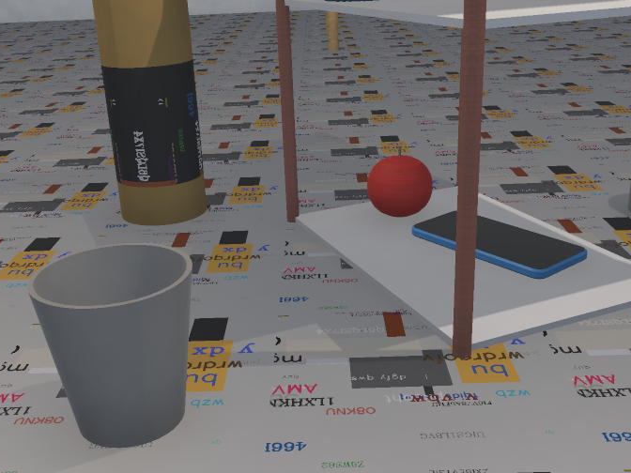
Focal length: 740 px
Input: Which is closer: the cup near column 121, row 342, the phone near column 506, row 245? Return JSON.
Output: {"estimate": "cup"}
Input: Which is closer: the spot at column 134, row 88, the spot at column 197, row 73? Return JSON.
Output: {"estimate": "spot at column 134, row 88"}
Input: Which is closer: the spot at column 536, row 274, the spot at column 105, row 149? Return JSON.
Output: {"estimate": "spot at column 536, row 274"}
